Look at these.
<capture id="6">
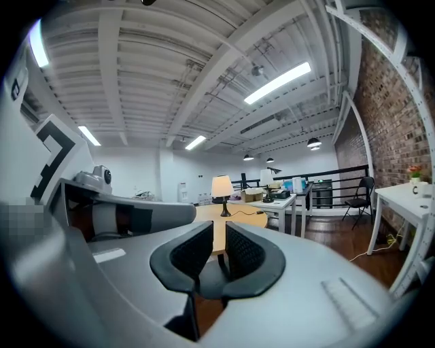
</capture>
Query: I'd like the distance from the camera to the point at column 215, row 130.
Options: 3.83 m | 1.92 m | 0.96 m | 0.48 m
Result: 3.83 m
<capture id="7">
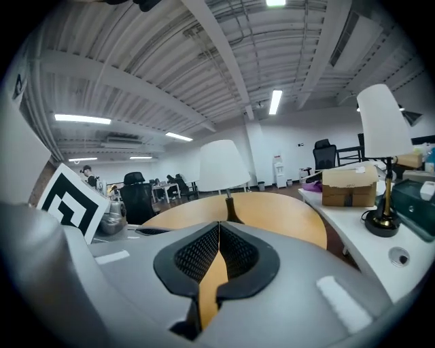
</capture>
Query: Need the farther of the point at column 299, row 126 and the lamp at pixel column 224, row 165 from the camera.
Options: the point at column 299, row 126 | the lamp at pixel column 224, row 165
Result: the point at column 299, row 126
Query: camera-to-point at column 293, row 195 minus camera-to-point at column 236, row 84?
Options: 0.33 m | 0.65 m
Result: 0.65 m
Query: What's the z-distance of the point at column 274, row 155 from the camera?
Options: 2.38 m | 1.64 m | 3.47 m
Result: 3.47 m
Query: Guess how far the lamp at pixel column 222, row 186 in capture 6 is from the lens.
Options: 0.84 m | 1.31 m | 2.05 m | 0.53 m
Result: 0.84 m
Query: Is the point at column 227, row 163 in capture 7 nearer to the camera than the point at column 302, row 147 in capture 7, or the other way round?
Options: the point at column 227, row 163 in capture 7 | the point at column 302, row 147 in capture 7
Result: the point at column 227, row 163 in capture 7
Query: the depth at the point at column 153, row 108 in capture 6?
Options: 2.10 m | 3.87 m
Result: 2.10 m
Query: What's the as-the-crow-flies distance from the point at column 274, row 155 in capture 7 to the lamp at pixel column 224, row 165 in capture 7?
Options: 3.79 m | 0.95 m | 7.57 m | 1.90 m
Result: 3.79 m
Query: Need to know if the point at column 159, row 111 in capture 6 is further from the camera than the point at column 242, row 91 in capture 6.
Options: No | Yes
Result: Yes
